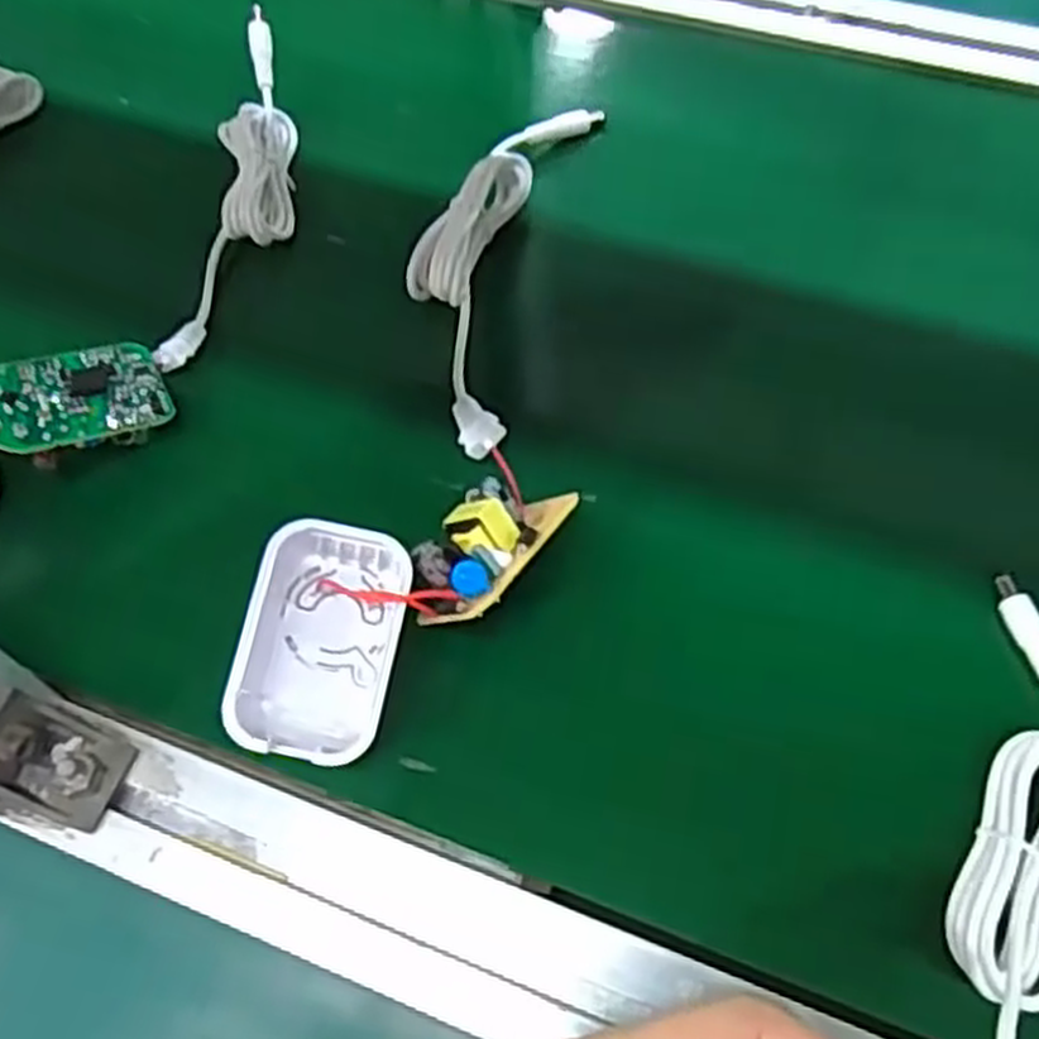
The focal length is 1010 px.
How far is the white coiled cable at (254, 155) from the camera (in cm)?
43.0
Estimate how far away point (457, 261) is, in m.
0.397
